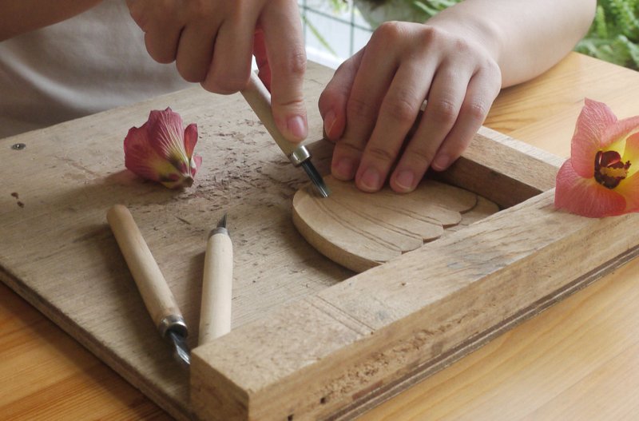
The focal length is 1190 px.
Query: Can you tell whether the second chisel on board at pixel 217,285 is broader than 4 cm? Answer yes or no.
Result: no
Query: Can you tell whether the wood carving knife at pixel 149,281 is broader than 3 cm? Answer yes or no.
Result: no
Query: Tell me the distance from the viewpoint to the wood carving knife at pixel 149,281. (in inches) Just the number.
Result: 26.7
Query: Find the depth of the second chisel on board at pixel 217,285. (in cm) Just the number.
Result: 66.7
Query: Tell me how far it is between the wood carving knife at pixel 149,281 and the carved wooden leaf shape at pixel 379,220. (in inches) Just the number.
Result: 6.4
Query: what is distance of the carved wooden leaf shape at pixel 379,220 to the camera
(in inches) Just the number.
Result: 30.0
